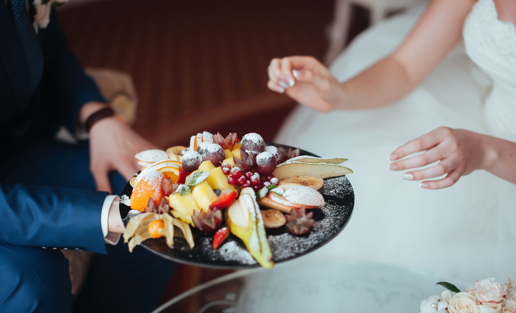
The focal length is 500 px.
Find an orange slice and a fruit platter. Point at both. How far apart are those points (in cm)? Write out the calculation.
Orange slice: pixel (147, 190), depth ~ 64.0 cm
Fruit platter: pixel (235, 201), depth ~ 63.6 cm
Offset in the image plane ~ 11.4 cm
Depth offset = 64.0 - 63.6 = 0.4 cm
Straight-line distance = sqrt(offset in the image plane**2 + depth offset**2) = sqrt(11.4**2 + 0.4**2) = 11.4 cm
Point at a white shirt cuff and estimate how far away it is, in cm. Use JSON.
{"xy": [104, 221], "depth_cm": 74.6}
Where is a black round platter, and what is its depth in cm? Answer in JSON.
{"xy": [276, 237], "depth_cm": 61.1}
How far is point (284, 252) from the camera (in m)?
0.588
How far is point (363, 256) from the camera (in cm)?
92.9
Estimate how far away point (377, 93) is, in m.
1.074
